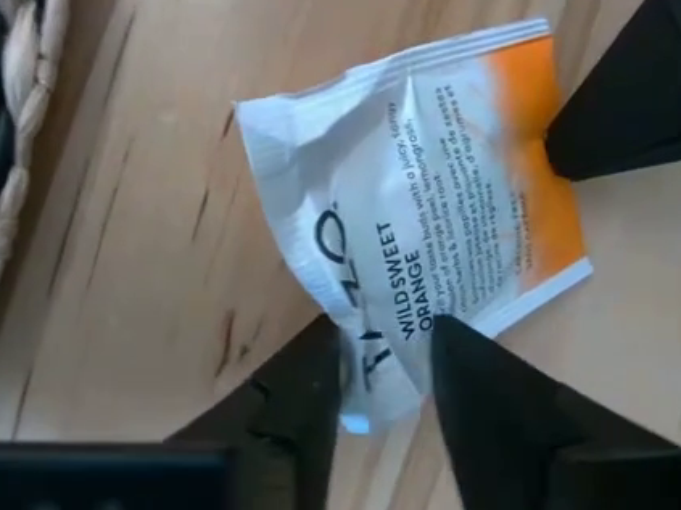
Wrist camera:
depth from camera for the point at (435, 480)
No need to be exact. Roughly 13 centimetres from the viewpoint.
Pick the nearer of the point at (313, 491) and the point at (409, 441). The point at (313, 491) is the nearer one.
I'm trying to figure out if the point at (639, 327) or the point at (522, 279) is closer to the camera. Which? The point at (522, 279) is the nearer one.
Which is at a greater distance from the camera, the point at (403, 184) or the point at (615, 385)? It's the point at (615, 385).
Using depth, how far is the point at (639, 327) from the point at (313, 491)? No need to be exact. About 12 centimetres, straight-line.
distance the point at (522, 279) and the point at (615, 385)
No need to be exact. 5 centimetres or so.
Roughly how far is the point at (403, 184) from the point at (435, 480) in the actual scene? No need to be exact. That's roughly 7 centimetres.
